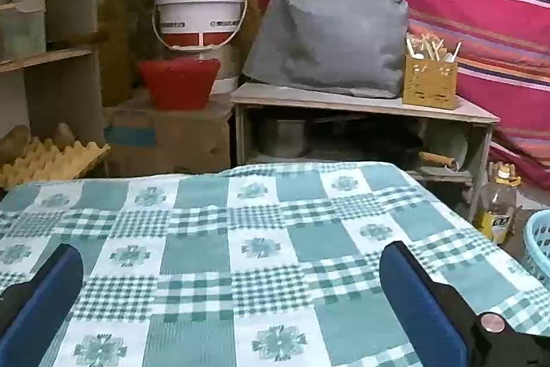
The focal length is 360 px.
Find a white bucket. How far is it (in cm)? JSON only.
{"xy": [198, 16], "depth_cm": 107.1}
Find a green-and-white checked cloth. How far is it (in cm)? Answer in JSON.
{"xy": [233, 366], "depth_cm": 26.2}
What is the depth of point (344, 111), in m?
1.059
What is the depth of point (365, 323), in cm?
29.6
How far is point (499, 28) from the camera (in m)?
1.019
